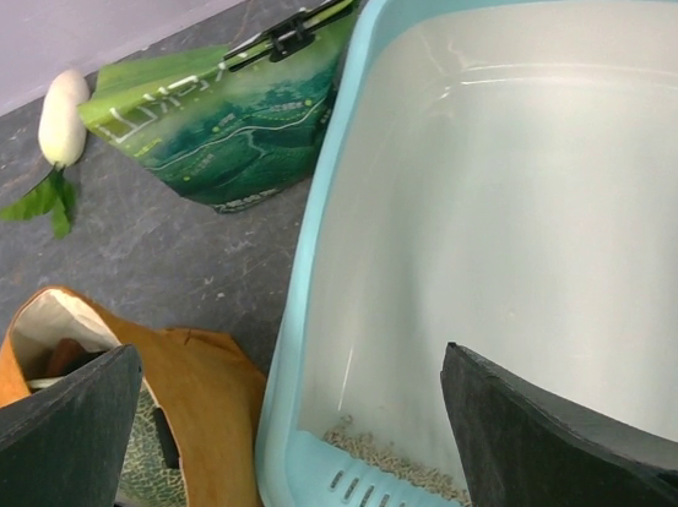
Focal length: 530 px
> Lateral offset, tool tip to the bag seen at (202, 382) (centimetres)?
left by 6.4 centimetres
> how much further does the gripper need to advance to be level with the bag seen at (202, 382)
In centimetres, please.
approx. 11.0 centimetres
